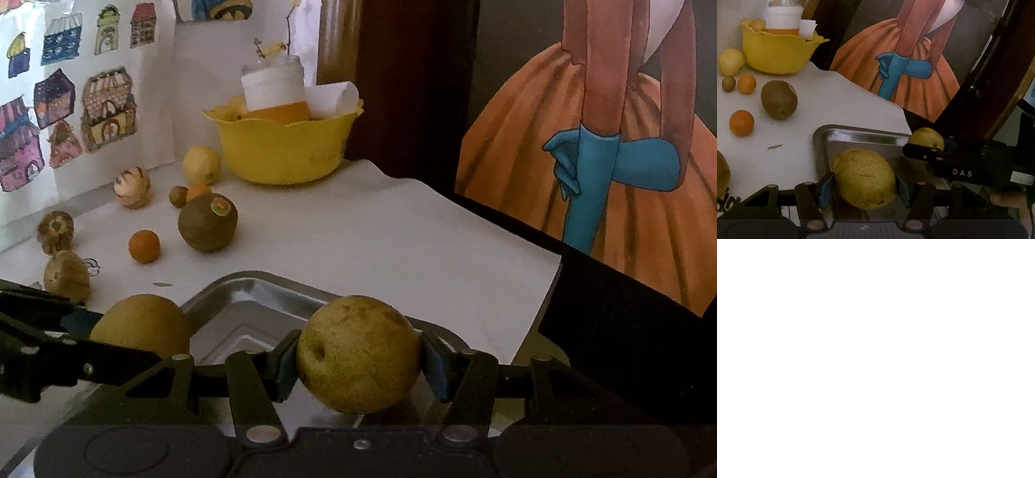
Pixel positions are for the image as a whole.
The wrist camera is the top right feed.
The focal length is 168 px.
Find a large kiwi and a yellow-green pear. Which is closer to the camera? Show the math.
Large kiwi: pixel (778, 99), depth: about 19.7 cm
Yellow-green pear: pixel (864, 178), depth: about 12.5 cm
Compare the depths: 12.5 < 19.7
Answer: yellow-green pear
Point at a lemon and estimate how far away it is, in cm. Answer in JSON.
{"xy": [731, 61], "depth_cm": 21.1}
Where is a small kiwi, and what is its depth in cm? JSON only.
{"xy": [729, 83], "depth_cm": 19.7}
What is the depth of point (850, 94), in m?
0.398
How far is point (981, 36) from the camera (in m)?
0.551
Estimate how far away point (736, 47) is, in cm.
26.7
